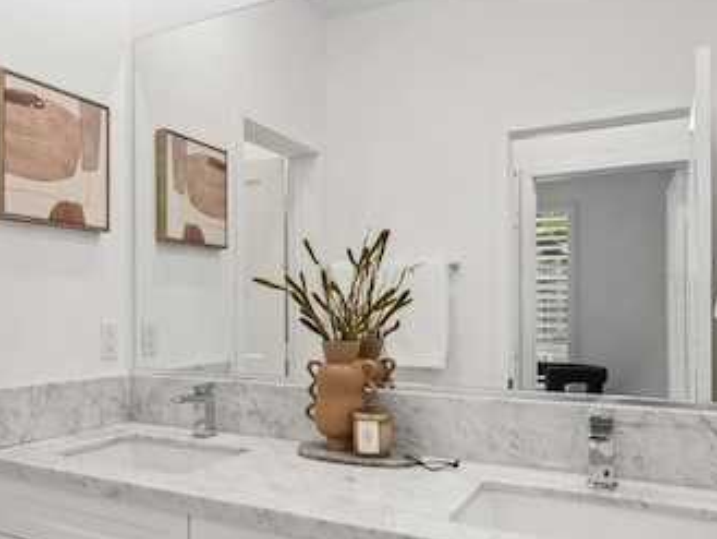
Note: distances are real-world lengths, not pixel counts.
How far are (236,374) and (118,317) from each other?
419mm

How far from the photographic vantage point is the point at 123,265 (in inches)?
78.5

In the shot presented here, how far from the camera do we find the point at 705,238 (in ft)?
4.79

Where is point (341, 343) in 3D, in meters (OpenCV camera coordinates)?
(-0.05, 0.18, 1.62)

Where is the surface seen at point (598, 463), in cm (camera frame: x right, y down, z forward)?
(46, 39, 136)

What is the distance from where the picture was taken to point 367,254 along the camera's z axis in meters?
1.74

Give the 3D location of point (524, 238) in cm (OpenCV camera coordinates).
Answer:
(37, -6, 161)

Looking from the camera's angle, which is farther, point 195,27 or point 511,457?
point 195,27

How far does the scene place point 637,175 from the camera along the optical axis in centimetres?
153

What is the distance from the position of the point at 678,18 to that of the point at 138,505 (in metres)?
1.47

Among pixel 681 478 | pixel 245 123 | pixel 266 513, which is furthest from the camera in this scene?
pixel 245 123

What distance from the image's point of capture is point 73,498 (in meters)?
1.32

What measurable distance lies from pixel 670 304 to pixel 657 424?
249 millimetres

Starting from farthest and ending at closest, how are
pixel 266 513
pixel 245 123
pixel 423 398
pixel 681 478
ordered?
pixel 245 123 > pixel 423 398 > pixel 681 478 > pixel 266 513

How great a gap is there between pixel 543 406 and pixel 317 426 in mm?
524

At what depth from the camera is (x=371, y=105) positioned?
1786 mm

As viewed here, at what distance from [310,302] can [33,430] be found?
32.0 inches

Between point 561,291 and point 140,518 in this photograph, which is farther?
point 561,291

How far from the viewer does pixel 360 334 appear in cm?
167

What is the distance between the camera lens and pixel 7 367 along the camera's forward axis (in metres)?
1.57

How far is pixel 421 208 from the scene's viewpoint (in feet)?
5.61

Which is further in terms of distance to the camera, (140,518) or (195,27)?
(195,27)

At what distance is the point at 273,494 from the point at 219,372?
0.76m
